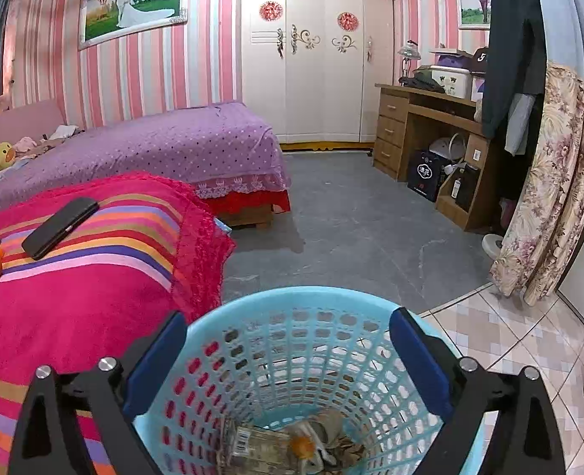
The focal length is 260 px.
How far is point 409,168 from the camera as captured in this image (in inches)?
69.57

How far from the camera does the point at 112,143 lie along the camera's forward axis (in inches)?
38.77

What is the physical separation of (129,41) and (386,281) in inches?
127.80

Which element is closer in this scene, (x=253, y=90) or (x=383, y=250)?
(x=383, y=250)

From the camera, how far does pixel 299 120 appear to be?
90.94 inches

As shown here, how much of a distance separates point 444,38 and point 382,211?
69.42 inches

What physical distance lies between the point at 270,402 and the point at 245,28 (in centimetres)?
249.7

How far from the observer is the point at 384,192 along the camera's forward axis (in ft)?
5.587

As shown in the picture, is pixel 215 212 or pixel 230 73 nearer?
pixel 215 212

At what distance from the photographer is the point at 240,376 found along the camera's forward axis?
0.810ft

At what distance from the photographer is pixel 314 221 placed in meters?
1.347

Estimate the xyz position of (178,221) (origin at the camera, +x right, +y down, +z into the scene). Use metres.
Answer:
(-0.190, -0.027, 0.408)

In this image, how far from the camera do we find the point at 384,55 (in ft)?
6.900

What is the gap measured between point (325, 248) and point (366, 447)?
3.059ft

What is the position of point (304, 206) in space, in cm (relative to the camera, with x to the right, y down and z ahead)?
(7.3, -18.1, 149.1)

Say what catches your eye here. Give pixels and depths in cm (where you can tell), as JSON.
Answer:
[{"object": "white wardrobe", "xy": [311, 63], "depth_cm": 202.4}, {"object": "wooden desk", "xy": [425, 126], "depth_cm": 163.2}, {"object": "light blue basket", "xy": [307, 300], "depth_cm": 23.9}, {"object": "purple bed", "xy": [150, 152], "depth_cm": 88.0}, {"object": "printed packet", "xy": [258, 460]}]

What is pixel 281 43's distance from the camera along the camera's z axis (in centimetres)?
185.2

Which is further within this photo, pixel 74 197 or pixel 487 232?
pixel 487 232
